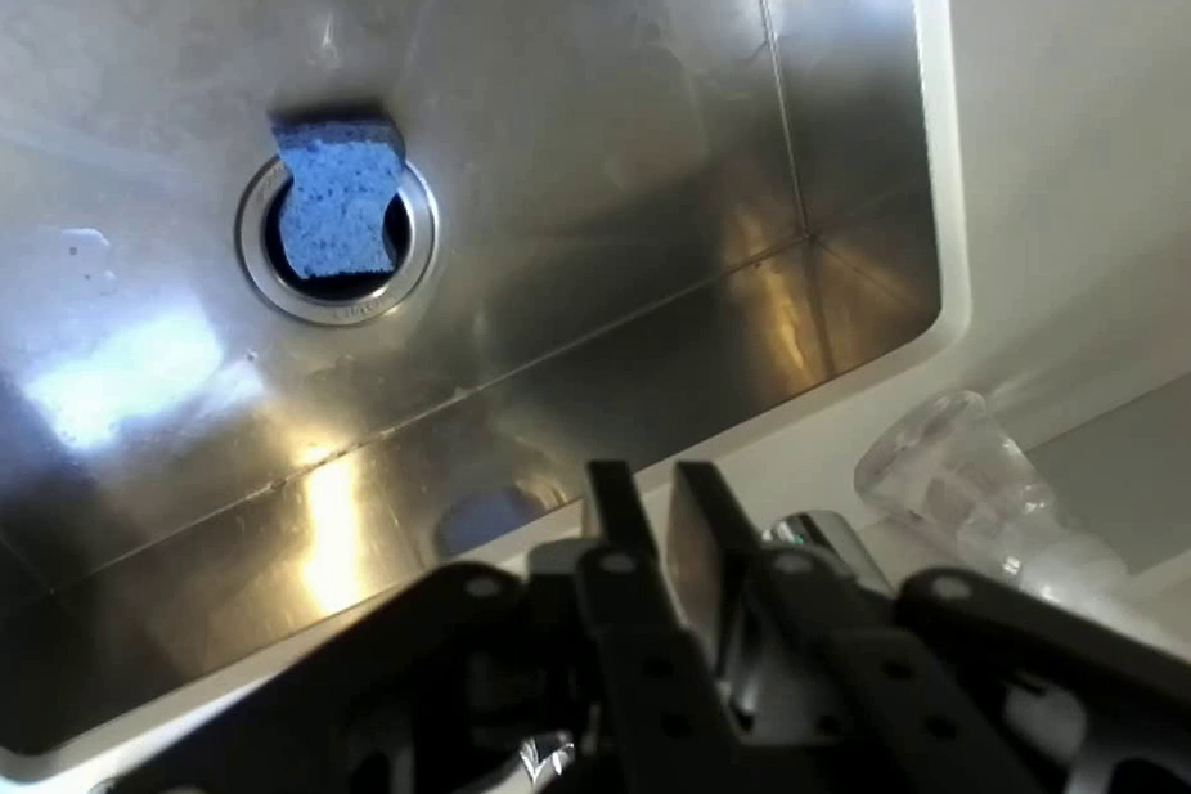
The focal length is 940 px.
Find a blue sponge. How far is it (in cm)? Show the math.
Position in the image: (338, 209)
Endpoints: (337, 121), (345, 273)
Size in the image = √((345 − 337)² + (273 − 121)²) = 152 px
True size ≈ 9.4 cm
Distance = focal length × true size ÷ size in the image = 940 × 9.4 ÷ 152 = 58.1 cm
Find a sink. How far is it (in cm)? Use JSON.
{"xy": [551, 146], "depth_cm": 56.5}
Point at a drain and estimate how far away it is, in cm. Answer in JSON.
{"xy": [422, 229], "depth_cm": 57.5}
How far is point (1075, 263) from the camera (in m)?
0.491
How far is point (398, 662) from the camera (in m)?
0.104
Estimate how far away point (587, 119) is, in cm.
56.1
